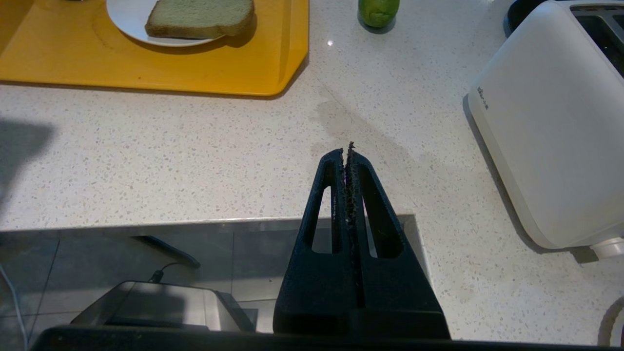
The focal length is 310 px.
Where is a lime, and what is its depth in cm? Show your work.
Location: (382, 15)
Edge pixels: (359, 13), (396, 13)
Span in the image = 396 - 359 = 37 px
Real span ≈ 5.4 cm
Depth = focal length · real span / span in the image = 310 · 5.4 / 37 = 45.2 cm
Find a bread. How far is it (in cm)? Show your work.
Location: (183, 18)
Edge pixels: (148, 19), (251, 19)
Span in the image = 251 - 148 = 103 px
Real span ≈ 13.8 cm
Depth = focal length · real span / span in the image = 310 · 13.8 / 103 = 41.5 cm
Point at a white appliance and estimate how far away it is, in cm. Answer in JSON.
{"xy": [547, 93], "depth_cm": 30.2}
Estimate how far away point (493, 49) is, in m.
0.51
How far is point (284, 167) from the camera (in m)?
0.37
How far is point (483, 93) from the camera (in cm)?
38.5
